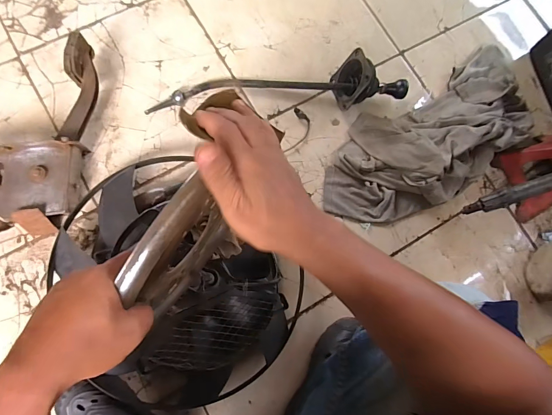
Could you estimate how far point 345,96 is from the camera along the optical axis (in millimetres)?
803

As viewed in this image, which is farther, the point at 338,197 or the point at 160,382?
the point at 338,197

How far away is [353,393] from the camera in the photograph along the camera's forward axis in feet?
1.153

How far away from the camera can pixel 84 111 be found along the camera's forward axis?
25.98 inches

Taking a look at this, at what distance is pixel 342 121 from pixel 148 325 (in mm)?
664

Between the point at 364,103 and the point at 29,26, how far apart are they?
78.1 centimetres

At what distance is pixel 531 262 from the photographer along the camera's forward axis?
0.775 metres

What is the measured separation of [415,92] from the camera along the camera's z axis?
32.41 inches

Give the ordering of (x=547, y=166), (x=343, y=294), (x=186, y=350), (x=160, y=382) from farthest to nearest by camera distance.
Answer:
(x=547, y=166), (x=160, y=382), (x=186, y=350), (x=343, y=294)

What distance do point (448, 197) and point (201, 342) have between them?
24.21 inches

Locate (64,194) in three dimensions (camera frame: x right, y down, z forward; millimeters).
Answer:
(-409, -25, 625)

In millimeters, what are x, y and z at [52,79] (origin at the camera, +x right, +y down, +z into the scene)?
(-495, -280, 731)

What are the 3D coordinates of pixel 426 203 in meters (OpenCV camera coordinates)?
(0.337, -0.005, 0.781)

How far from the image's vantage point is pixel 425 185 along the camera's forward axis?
753 mm

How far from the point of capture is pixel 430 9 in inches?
35.23

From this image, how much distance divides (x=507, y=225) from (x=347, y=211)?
0.377 m

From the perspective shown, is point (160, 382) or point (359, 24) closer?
point (160, 382)

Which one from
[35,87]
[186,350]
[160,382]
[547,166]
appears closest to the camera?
[186,350]

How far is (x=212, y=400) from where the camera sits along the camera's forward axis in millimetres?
578

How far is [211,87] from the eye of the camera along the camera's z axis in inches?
30.40

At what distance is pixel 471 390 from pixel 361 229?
519 mm

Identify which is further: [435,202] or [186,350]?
[435,202]

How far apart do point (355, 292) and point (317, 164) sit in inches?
20.87
